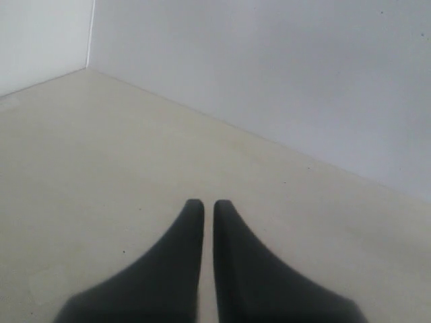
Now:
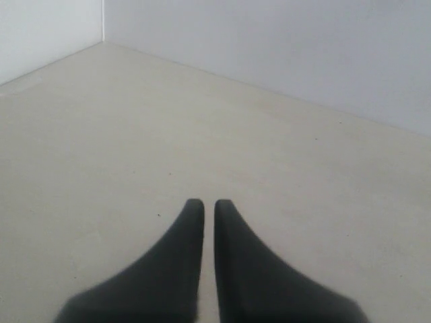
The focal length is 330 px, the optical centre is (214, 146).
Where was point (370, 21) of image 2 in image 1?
[340, 76]
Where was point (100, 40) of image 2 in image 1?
[84, 66]
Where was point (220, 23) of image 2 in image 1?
[202, 63]
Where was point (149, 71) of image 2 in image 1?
[129, 101]
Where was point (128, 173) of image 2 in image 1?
[98, 206]
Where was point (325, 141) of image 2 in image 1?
[293, 184]
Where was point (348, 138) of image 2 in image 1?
[315, 183]
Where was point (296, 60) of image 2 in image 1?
[271, 104]
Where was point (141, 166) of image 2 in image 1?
[111, 199]
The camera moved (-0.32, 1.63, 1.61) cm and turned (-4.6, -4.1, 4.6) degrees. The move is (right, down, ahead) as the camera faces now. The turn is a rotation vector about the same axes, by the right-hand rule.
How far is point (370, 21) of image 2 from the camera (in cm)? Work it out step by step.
Match in image 1: (340, 76)
Lens distortion: small
Corrected for the turn = (340, 76) rotated by (4.6, 4.1, -4.6) degrees = (364, 34)
Shift in y = 34 − 21 = 13 px
Pixels from centre = 34 − 146 = -112 px
Depth = (focal length × move down − pixels from centre × move ahead) / shift = (330 × 1.63 − (-112) × 1.61) / 13 = (537.9 − (-180.32)) / 13 = 718.22 / 13 = 55.2 cm
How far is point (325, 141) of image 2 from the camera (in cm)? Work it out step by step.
Match in image 1: (293, 184)
Lens distortion: small
Corrected for the turn = (293, 184) rotated by (4.6, 4.1, -4.6) degrees = (320, 150)
Shift in y = 150 − 141 = 9 px, too small to triangulate
Depth by eye ≈ 55.1 cm
